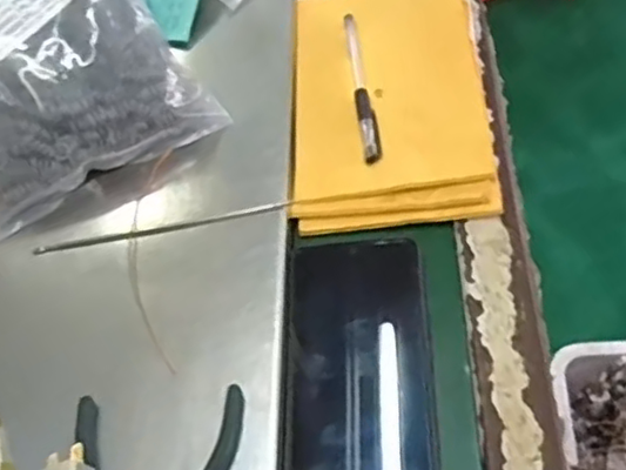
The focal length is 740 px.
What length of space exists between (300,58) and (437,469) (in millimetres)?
322

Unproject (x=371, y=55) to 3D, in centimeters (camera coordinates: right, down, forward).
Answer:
(4.2, -13.0, 54.9)

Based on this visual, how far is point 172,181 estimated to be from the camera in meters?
0.50

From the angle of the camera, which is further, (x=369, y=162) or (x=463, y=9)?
(x=463, y=9)

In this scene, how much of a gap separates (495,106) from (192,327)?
25.4 cm

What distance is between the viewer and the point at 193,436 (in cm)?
38.0

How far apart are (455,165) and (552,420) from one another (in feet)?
0.56

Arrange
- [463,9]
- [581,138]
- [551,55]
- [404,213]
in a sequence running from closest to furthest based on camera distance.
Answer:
1. [404,213]
2. [463,9]
3. [581,138]
4. [551,55]

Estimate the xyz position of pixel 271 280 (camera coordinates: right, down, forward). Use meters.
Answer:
(-0.025, 0.027, 0.439)

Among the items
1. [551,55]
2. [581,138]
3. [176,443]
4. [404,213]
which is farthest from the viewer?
[551,55]

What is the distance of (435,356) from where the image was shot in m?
0.41

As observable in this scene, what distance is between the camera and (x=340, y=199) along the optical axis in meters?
0.48

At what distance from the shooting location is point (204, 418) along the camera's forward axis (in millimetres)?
385

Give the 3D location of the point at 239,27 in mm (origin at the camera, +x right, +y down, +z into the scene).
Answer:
(-58, -160, 576)

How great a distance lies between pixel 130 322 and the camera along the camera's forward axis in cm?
43.0

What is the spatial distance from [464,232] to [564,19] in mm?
1424

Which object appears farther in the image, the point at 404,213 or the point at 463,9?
the point at 463,9

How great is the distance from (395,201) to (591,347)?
51.6 centimetres

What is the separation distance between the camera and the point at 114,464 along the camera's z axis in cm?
38.6

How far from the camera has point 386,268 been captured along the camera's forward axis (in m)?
0.44

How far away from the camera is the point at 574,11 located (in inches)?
68.30

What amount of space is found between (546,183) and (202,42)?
0.97 metres

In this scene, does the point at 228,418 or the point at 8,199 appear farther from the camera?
the point at 8,199
